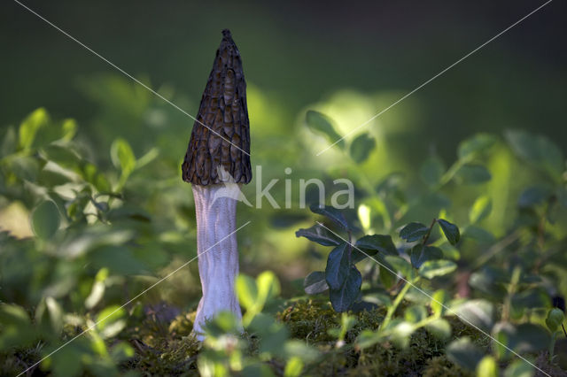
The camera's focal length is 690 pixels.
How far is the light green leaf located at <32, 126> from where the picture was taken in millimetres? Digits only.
312
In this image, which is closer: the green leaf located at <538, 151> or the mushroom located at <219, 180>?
mushroom
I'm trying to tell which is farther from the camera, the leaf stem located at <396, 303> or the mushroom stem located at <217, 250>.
mushroom stem
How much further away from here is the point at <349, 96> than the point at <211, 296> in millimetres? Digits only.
147
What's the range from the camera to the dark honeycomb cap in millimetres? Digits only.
280
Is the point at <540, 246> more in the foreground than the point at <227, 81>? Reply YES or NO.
NO.
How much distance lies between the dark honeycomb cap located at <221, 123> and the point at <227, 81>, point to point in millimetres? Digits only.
17
